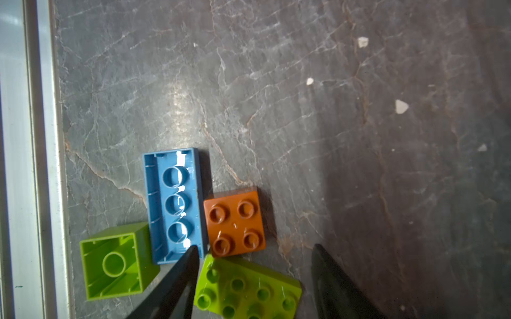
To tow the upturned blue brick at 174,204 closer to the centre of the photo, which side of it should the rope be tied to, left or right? right
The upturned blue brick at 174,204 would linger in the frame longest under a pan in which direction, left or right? left
